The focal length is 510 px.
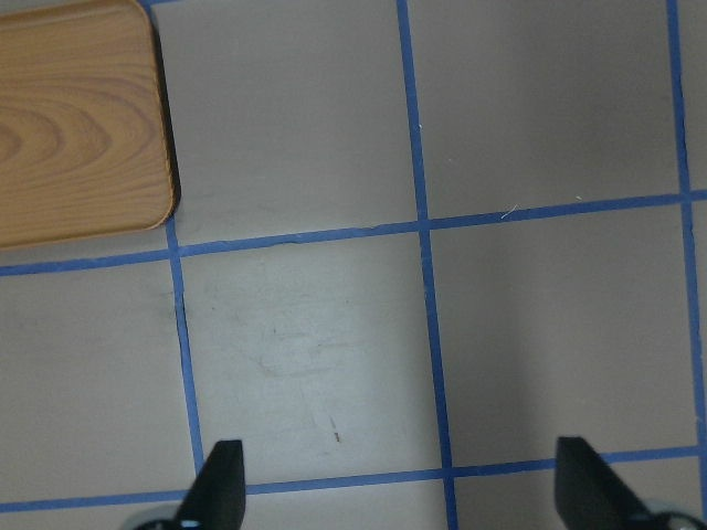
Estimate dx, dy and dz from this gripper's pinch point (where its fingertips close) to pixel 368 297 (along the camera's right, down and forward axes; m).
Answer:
(-0.002, -0.026, 0.328)

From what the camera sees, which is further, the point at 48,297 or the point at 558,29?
the point at 48,297

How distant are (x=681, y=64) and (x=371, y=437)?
451 mm

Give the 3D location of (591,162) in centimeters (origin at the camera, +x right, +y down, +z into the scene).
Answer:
(21.6, -9.4, 47.3)

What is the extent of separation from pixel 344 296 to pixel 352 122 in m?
0.17

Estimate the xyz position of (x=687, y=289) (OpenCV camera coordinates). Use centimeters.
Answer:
(30.6, 2.4, 47.4)

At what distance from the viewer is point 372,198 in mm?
483

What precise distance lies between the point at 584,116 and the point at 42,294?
1.795 ft

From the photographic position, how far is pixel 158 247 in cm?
49.5

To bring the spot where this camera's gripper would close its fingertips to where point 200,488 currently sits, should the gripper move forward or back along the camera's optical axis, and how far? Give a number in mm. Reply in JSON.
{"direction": "back", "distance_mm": 42}

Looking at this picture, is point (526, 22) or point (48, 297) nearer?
point (526, 22)

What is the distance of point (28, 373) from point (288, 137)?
350mm

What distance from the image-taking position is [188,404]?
50.1 centimetres

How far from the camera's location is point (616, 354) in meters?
0.48

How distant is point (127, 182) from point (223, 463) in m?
0.42

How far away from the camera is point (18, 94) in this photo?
0.49 metres

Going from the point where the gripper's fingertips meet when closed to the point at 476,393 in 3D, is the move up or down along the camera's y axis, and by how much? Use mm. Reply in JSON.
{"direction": "down", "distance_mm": 65}

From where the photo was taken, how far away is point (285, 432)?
1.634 feet

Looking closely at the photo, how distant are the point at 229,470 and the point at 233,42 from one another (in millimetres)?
447

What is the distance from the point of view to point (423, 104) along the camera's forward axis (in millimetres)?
477

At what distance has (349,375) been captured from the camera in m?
0.49

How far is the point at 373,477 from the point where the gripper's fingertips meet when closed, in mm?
368

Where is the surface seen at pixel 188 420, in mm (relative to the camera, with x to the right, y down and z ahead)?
(-167, 153, 502)

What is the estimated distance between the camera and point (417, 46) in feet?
1.56
